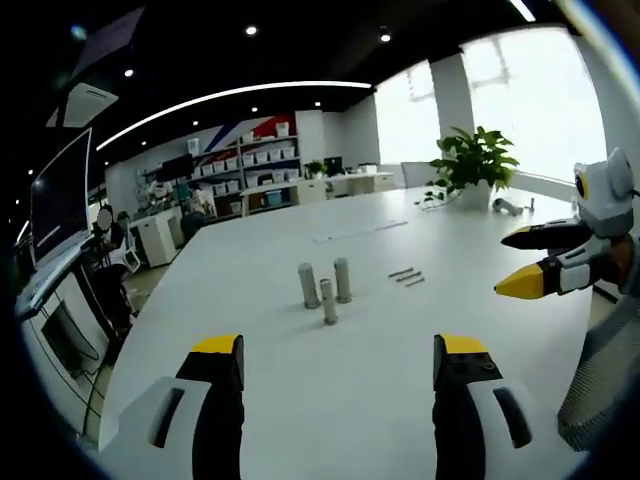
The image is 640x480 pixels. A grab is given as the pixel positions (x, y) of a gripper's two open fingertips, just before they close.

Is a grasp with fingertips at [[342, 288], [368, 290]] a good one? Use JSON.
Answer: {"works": false, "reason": "misses"}

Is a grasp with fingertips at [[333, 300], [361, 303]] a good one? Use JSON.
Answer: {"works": false, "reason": "finger_hits_object"}

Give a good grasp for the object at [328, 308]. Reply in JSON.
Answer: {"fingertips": [[314, 304], [342, 300]]}

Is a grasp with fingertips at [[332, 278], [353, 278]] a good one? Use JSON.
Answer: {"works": true}

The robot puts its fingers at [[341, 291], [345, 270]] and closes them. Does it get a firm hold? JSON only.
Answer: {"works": true}

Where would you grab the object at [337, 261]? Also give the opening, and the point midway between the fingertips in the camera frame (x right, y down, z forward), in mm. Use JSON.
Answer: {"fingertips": [[324, 279], [361, 278]], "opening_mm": 53, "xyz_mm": [13, 48, 298]}

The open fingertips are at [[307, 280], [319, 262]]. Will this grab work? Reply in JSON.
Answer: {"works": false, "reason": "finger_hits_object"}

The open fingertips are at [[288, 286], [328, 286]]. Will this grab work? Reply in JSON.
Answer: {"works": true}

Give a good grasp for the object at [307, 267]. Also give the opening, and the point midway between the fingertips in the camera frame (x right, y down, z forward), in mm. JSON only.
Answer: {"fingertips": [[294, 288], [322, 283]], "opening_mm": 40, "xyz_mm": [-35, 57, 290]}

